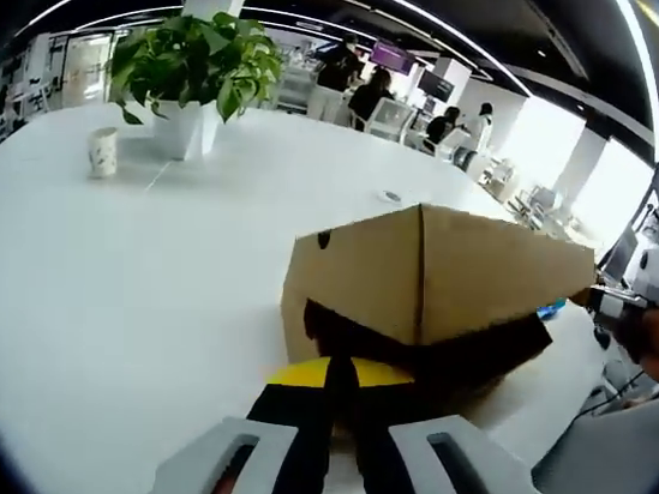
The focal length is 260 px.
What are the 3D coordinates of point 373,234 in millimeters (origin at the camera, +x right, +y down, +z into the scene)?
(17, -5, 99)

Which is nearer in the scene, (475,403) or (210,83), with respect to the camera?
(475,403)

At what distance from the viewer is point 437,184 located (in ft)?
2.57

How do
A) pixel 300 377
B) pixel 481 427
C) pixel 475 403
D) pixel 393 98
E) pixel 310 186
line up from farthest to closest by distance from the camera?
pixel 393 98 > pixel 310 186 > pixel 475 403 > pixel 481 427 > pixel 300 377

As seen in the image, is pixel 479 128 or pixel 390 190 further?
pixel 479 128

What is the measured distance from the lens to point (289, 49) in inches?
180.69

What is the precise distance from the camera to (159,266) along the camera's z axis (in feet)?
0.81

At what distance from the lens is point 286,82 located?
2.59 meters

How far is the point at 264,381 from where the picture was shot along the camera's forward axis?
0.645 ft

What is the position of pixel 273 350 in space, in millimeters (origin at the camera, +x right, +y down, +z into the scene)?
(-55, 98, 223)

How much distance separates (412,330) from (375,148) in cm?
90.2

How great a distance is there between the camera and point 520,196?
11.724ft

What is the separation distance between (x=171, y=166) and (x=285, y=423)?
498 mm

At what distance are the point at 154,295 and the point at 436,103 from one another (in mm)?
4346

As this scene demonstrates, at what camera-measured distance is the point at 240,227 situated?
340 mm

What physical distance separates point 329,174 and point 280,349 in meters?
0.43

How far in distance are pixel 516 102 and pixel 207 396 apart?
6.71 metres

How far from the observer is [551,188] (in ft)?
10.91

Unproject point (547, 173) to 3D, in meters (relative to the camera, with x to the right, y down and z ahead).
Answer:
(4.218, -1.455, 3.402)

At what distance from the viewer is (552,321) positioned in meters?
0.39

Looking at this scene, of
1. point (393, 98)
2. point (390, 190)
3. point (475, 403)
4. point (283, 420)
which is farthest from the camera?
point (393, 98)

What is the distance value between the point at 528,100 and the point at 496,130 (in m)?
1.19

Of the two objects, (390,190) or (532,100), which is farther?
(532,100)
